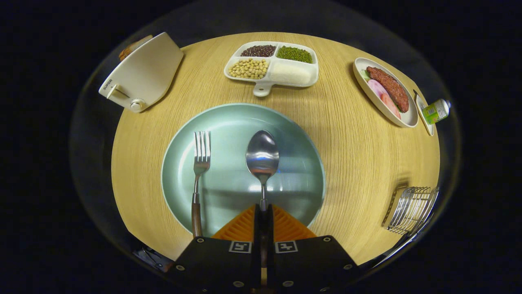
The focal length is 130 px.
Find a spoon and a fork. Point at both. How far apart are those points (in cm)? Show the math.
Spoon: pixel (262, 157), depth ≈ 15.1 cm
Fork: pixel (202, 136), depth ≈ 17.1 cm
Offset across the image ≈ 9.0 cm
Depth offset = 17.1 − 15.1 = 2.0 cm
Total distance = √(offset across the image² + depth offset²) = √(9.0² + 2.0²) = 9.2 cm
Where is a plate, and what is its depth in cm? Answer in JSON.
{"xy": [233, 121], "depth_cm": 17.1}
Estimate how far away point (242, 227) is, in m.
0.092
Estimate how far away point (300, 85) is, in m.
0.172
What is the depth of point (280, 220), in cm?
10.4
